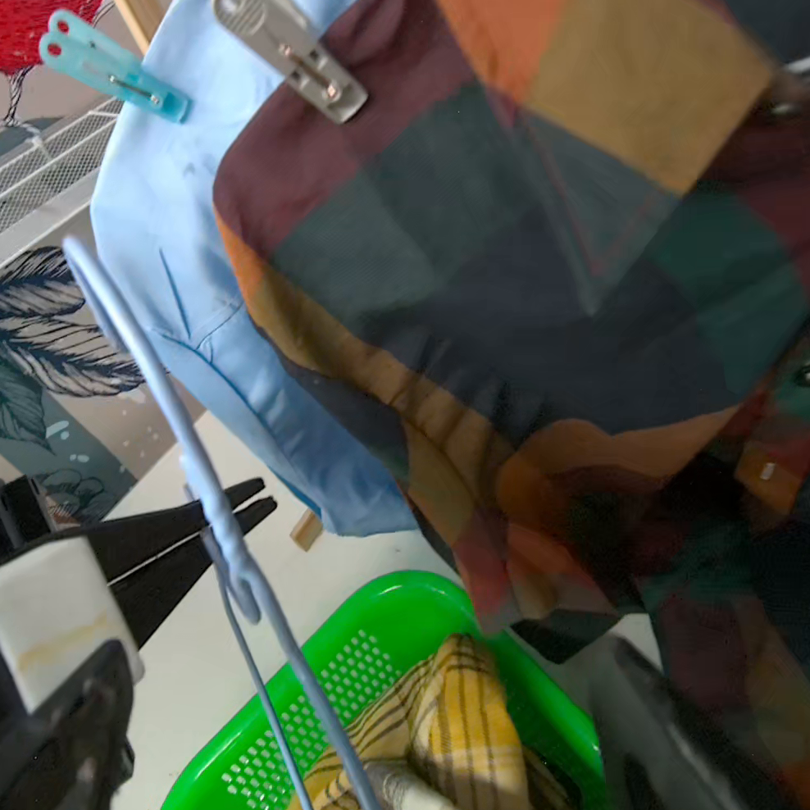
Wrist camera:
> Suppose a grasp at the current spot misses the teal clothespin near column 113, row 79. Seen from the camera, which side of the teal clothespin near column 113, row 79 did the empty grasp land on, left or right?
right
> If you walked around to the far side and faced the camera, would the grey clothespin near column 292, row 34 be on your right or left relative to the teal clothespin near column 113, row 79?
left
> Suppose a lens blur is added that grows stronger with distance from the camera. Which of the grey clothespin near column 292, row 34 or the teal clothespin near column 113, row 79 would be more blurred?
the teal clothespin
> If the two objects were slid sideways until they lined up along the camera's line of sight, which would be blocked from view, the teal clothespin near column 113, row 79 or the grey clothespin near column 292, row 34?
the teal clothespin
